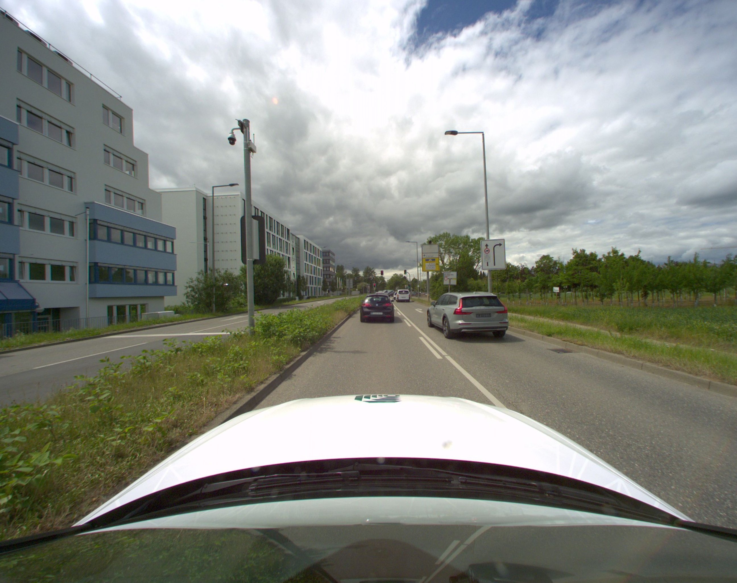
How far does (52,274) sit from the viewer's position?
2130cm

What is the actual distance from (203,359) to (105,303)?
2932cm

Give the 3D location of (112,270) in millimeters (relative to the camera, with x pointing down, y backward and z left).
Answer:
(-1756, -25058, 23772)

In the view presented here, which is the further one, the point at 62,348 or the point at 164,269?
the point at 164,269

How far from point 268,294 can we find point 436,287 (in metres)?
33.3

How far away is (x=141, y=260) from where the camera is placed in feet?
91.2

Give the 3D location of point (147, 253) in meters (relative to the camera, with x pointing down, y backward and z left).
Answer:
(-3.68, -28.50, 23.41)

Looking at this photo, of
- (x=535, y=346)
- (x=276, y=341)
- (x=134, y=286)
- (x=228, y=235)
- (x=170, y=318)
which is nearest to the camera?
(x=276, y=341)

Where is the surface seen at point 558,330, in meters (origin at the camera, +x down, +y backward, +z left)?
(1.15, -7.91, -5.30)

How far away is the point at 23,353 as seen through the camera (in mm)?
8400

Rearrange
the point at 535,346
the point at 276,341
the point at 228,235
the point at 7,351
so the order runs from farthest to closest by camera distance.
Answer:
1. the point at 228,235
2. the point at 7,351
3. the point at 535,346
4. the point at 276,341

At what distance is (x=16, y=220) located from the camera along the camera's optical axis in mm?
18920

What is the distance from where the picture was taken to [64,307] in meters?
21.7

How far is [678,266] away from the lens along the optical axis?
92.4 ft

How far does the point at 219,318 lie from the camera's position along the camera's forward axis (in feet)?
62.9

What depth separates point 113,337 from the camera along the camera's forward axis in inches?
443

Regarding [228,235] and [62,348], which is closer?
[62,348]

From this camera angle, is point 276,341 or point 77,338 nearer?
point 276,341

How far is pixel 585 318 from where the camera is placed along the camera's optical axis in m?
17.2

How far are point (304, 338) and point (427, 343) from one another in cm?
345

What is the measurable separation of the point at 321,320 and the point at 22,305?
2284 centimetres

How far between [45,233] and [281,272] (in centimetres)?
1791

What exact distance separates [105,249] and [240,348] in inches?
1125
